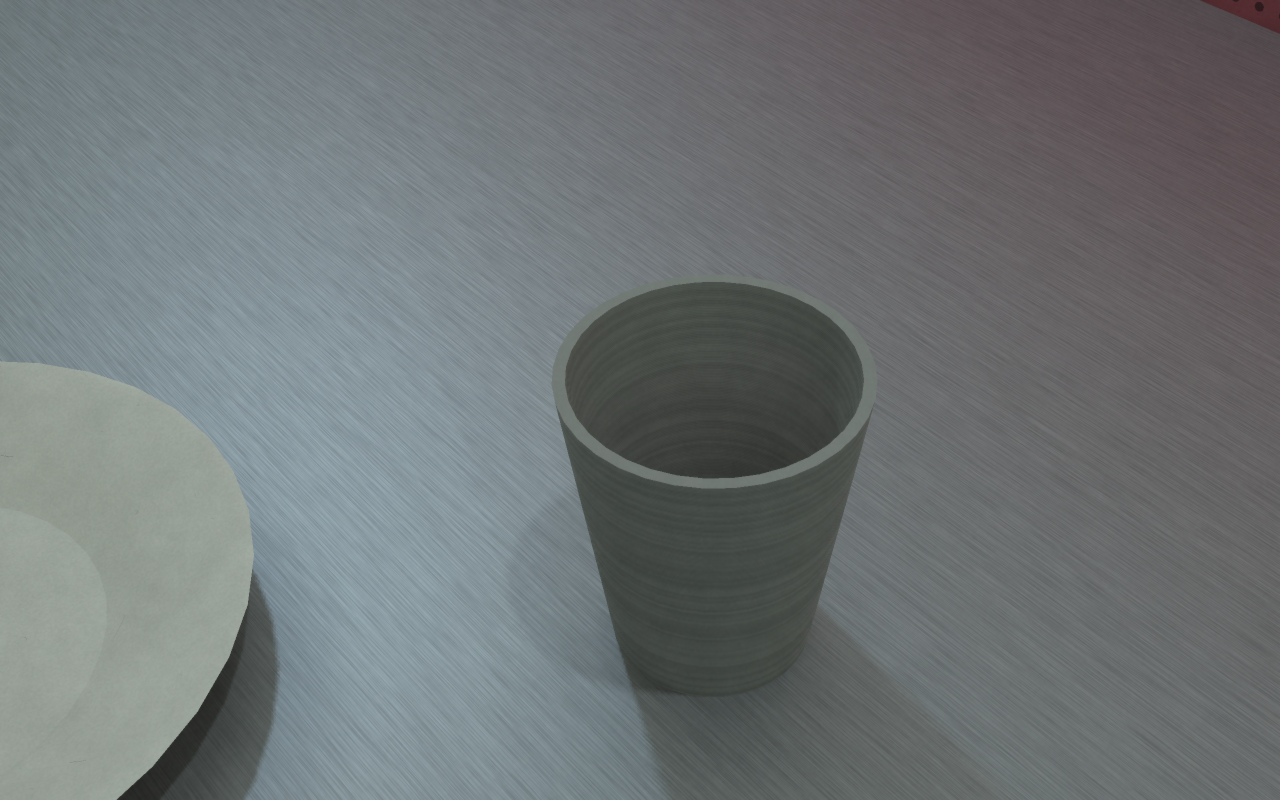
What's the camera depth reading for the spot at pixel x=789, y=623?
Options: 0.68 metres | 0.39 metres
0.39 metres
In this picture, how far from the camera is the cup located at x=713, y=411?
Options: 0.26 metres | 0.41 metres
0.41 metres
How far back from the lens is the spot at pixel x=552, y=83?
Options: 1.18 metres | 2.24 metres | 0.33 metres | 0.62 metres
0.62 metres
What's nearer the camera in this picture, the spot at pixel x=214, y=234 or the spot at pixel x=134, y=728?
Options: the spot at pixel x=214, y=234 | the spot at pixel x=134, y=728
the spot at pixel x=134, y=728
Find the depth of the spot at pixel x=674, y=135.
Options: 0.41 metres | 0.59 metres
0.59 metres
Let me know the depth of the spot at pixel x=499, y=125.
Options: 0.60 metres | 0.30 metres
0.60 metres
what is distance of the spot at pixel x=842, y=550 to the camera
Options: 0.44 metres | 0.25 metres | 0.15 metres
0.44 metres
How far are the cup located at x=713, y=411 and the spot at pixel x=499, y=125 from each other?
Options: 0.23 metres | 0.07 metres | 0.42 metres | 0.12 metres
0.23 metres
